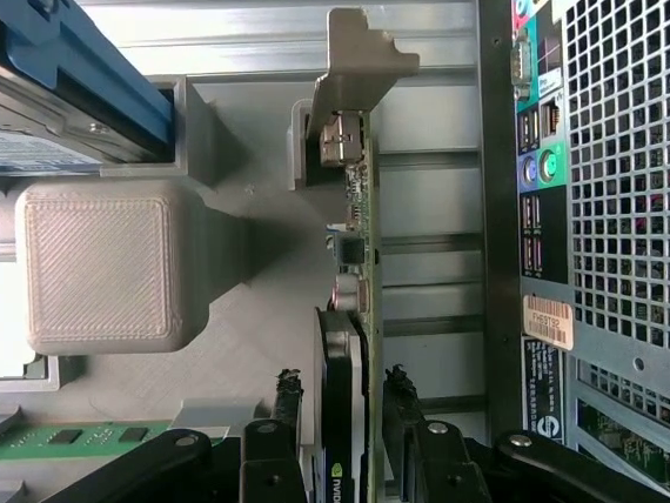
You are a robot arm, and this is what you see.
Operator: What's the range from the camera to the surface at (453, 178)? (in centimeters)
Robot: around 22.2 cm
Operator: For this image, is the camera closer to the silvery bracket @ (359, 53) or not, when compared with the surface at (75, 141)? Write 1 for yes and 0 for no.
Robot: 1
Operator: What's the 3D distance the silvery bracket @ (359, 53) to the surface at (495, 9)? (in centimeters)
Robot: around 14.3 cm
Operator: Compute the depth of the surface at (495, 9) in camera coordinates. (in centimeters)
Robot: around 20.3 cm
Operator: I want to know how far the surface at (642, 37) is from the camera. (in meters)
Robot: around 0.131 m
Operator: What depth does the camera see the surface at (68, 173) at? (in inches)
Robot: around 7.7 in
